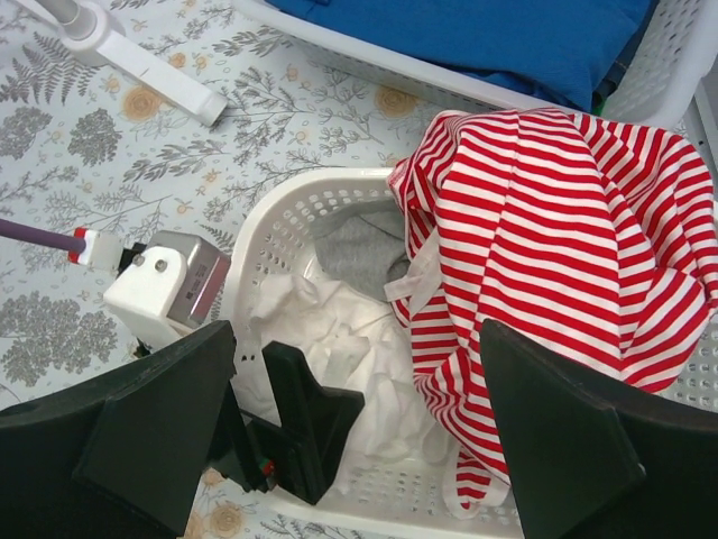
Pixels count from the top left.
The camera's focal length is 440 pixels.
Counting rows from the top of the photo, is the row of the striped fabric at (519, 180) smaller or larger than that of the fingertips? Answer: Smaller.
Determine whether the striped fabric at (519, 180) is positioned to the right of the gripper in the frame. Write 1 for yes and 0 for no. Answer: 1
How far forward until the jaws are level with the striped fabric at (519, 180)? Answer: ~0.091 metres.
